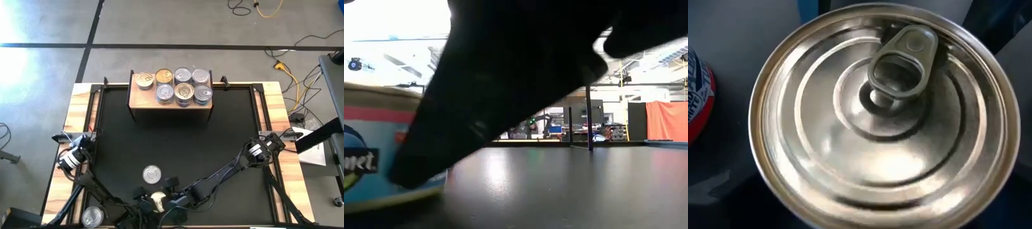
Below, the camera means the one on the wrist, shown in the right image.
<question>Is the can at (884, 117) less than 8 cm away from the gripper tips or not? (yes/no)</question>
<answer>Yes.</answer>
